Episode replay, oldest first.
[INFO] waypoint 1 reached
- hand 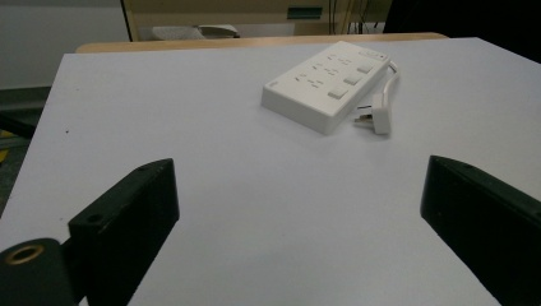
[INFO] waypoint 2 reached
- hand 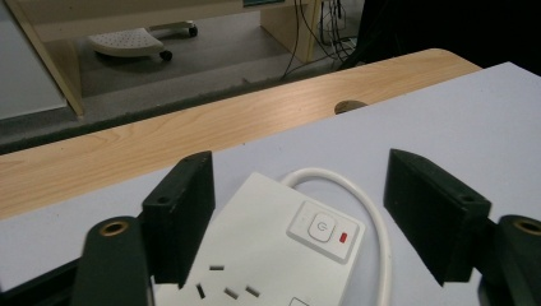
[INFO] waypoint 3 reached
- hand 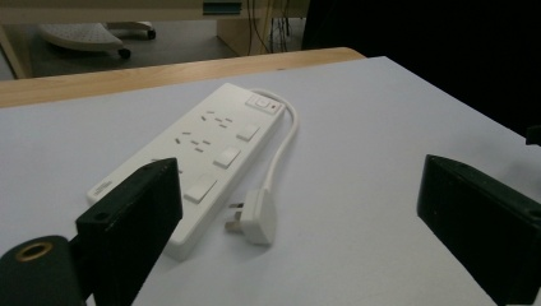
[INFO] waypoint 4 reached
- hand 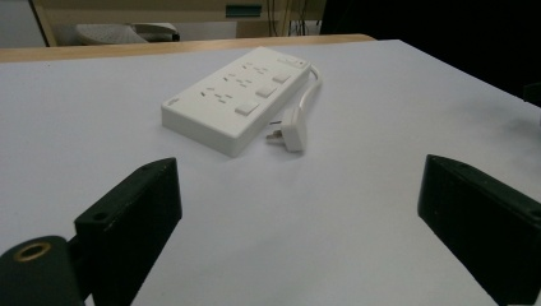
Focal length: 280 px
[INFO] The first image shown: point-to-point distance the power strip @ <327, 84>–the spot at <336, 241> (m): 0.191
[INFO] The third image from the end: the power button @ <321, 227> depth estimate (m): 0.167
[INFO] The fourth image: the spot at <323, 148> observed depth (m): 0.295
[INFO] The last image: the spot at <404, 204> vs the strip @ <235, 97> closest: spot at <404, 204>
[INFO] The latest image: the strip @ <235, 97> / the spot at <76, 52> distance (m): 0.286
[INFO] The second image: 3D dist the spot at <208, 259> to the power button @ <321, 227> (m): 0.068
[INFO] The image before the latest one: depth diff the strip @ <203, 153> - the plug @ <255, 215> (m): 0.053
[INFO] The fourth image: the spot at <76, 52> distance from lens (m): 0.406
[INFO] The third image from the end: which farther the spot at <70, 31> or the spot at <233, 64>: spot at <233, 64>
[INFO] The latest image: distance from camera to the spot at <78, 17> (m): 1.169
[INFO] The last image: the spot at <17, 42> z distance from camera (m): 1.088
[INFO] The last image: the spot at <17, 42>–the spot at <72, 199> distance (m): 1.318
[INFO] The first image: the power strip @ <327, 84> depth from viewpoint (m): 0.322
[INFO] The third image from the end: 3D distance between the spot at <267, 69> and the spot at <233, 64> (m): 0.201
